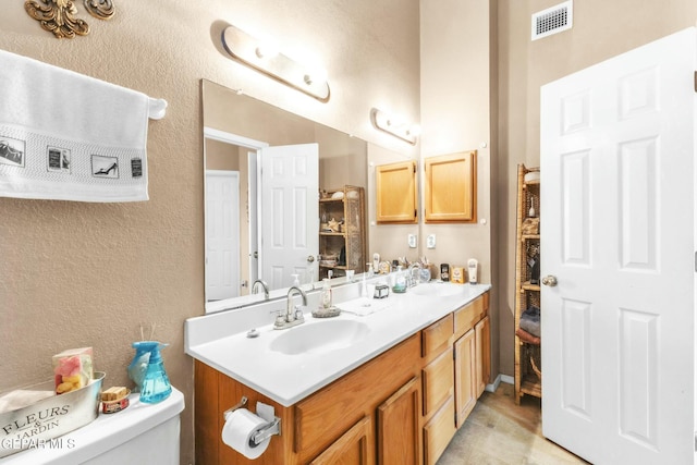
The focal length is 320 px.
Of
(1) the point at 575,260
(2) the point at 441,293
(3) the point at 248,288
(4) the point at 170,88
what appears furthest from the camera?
(2) the point at 441,293

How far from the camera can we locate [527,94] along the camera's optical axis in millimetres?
2371

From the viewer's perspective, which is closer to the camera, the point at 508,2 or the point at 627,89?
the point at 627,89

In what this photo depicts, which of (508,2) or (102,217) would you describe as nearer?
(102,217)

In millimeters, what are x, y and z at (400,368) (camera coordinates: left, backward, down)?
(-208, -1273, 548)

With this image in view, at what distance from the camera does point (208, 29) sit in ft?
4.03

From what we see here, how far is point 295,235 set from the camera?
1.63 meters

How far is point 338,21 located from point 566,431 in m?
2.65

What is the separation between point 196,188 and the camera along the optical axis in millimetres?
1197

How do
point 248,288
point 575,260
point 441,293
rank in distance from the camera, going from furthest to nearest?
point 441,293
point 575,260
point 248,288

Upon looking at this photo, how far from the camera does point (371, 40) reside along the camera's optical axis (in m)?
2.12

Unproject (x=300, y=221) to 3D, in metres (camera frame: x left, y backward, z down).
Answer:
(0.25, -1.66, -0.06)

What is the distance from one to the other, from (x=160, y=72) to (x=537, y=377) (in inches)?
113

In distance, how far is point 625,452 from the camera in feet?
5.06

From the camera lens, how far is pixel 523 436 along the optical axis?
188 centimetres

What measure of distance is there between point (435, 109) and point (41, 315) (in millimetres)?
2632

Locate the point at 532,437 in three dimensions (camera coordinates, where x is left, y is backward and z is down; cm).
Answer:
(-109, -187, 121)

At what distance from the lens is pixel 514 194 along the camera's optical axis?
7.93 feet

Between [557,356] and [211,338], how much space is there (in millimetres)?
1806

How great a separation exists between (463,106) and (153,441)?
2.63 metres

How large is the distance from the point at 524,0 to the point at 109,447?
11.1ft

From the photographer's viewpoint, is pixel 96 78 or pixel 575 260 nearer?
pixel 96 78

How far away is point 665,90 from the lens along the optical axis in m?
1.37
